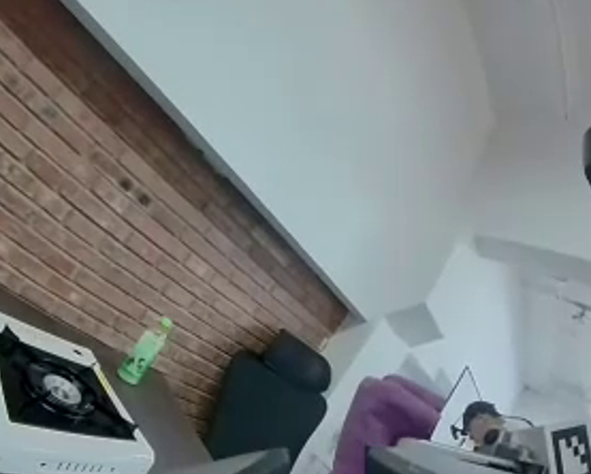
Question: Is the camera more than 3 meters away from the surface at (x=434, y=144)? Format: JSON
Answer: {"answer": false}

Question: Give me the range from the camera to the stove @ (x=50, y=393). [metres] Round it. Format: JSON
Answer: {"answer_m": 0.39}

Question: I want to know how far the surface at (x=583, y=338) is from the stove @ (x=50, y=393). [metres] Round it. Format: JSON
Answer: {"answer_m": 4.50}

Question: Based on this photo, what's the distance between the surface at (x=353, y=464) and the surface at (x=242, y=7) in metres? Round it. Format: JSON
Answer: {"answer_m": 1.13}

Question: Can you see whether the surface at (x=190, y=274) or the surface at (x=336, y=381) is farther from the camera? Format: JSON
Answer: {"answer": "surface at (x=336, y=381)"}

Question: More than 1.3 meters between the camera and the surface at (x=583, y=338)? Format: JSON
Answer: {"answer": true}

